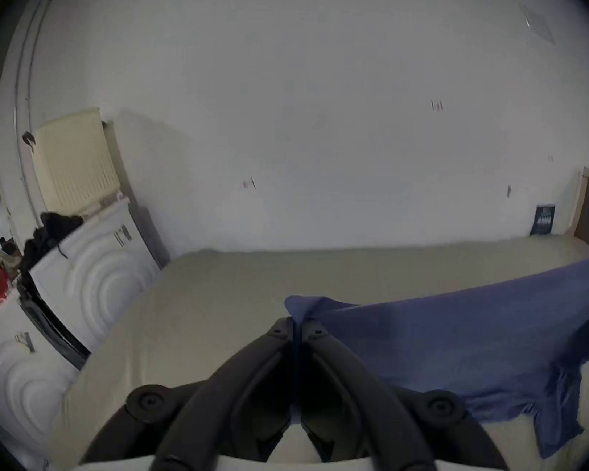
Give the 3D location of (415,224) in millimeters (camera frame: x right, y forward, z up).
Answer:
(409, 619, 37)

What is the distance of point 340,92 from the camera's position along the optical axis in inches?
18.82

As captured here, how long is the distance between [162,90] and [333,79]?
63.5 centimetres

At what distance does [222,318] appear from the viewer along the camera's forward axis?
501mm

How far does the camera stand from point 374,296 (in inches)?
19.01

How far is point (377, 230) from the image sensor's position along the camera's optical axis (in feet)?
2.188

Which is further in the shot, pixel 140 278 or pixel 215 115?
pixel 140 278

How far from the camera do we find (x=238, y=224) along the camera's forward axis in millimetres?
788

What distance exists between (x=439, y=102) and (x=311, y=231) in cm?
60.2

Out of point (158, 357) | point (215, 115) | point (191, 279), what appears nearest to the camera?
point (158, 357)

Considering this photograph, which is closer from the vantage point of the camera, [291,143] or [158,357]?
[158,357]

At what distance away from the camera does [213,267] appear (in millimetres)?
733

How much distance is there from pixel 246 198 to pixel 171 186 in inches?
14.54

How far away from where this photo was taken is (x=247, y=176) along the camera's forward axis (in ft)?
2.221

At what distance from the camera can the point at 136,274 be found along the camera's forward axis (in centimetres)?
75.0

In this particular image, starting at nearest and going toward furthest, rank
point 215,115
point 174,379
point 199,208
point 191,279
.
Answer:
1. point 174,379
2. point 215,115
3. point 191,279
4. point 199,208

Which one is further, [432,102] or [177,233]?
[177,233]

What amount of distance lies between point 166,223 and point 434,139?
1.147 metres

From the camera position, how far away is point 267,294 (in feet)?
1.849

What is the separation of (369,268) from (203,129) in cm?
71.9

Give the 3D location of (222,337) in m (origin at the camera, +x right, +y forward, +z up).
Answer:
(-0.177, 0.444, -0.250)

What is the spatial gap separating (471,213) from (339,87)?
604mm

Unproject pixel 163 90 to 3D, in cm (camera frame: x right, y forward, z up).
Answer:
(-50.6, 55.2, 55.6)
